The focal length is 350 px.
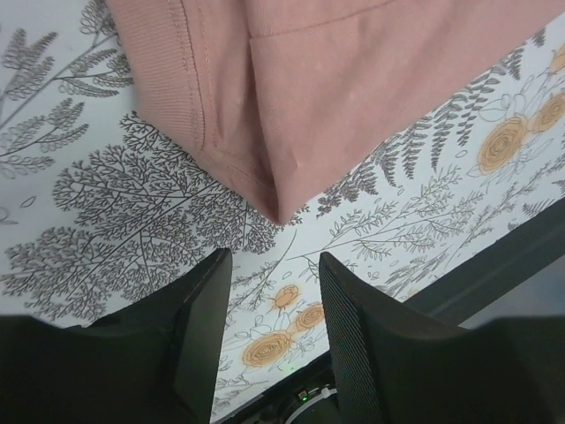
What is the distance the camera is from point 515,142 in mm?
230

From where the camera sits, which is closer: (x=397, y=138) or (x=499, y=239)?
(x=397, y=138)

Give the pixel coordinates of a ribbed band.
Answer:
(169, 79)

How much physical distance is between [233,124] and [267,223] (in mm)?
64

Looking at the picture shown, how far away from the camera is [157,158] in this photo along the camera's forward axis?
0.139 meters

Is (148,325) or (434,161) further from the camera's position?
(434,161)

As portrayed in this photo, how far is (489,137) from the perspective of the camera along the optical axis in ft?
0.710

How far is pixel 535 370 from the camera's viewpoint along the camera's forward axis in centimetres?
3.0

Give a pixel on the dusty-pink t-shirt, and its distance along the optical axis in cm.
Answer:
[353, 79], 13.5 cm

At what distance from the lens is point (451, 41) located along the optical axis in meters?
0.146

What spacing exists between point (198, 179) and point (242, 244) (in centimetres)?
4.8

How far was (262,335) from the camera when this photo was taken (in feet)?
0.795

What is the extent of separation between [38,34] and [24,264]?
0.299 ft

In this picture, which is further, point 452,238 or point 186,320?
point 452,238

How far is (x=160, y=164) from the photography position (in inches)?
5.57

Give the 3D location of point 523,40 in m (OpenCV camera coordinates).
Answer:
(0.121, -0.085, 0.167)

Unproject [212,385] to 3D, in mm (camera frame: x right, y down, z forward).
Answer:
(-21, 55, 112)

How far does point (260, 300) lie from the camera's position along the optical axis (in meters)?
0.219

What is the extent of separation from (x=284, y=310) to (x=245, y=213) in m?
0.093
